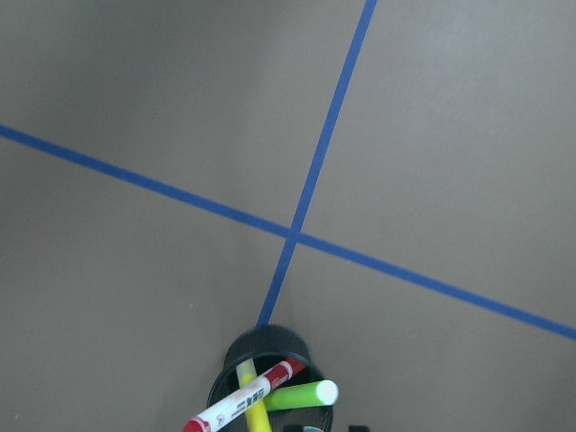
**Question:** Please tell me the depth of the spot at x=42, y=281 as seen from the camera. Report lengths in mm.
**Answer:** I'd estimate 392 millimeters.

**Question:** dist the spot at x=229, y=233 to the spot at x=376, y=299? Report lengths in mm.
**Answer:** approx 151 millimeters

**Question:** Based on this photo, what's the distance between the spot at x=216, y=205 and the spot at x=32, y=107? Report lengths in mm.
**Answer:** Close to 190 millimeters.

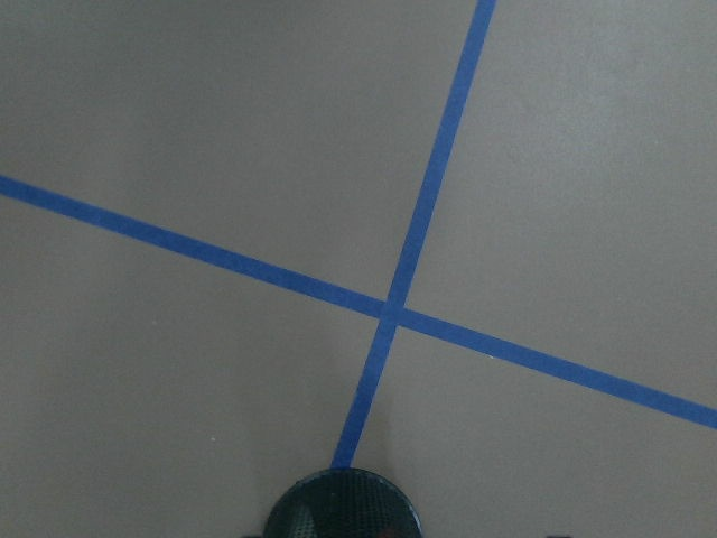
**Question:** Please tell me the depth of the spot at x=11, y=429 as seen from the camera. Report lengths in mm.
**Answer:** I'd estimate 254 millimeters.

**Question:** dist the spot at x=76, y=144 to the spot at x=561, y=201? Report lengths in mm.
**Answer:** approx 249 millimeters

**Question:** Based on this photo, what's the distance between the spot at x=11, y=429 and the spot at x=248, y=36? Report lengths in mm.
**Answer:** Close to 230 millimeters.

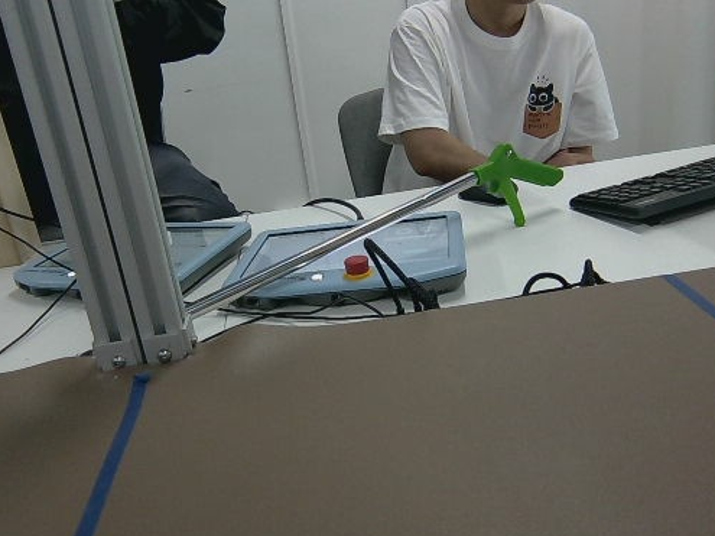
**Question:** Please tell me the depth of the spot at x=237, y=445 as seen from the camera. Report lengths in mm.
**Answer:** I'd estimate 394 millimeters.

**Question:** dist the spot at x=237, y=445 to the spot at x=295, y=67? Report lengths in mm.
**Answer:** approx 2062 millimeters

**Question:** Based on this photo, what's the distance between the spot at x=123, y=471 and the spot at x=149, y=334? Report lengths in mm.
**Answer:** Close to 118 millimeters.

